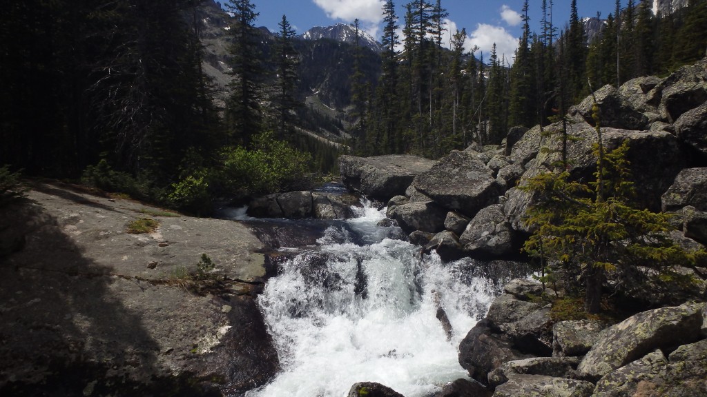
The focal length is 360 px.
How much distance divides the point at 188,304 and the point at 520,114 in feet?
134

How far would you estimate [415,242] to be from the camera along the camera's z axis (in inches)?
727

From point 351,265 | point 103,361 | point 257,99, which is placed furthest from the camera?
point 257,99

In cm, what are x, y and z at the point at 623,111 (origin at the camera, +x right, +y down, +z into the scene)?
(1267, -409, 1670)

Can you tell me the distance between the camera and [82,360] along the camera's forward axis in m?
8.57

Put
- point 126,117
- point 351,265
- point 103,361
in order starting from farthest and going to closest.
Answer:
1. point 126,117
2. point 351,265
3. point 103,361

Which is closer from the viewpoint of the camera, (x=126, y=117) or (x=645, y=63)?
(x=126, y=117)

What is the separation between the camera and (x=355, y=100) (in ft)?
168

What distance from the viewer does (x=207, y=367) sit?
31.3ft

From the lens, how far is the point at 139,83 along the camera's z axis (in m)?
18.0

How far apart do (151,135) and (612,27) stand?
70.1 meters

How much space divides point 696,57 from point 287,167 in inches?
1583

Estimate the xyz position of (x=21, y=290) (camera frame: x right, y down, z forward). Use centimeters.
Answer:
(-874, 242, 937)

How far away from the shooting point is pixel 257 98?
106ft

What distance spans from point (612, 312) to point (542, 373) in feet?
10.9

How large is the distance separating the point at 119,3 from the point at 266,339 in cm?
1828

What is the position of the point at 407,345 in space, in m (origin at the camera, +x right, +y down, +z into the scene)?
(1.79, 4.88, 11.79)

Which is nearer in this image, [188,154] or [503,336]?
[503,336]

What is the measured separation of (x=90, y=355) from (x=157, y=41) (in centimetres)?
1642

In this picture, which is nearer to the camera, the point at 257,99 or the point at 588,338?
the point at 588,338

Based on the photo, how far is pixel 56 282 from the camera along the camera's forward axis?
9.89 m

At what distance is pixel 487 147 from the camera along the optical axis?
35.1 metres

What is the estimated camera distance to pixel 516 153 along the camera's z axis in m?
20.3
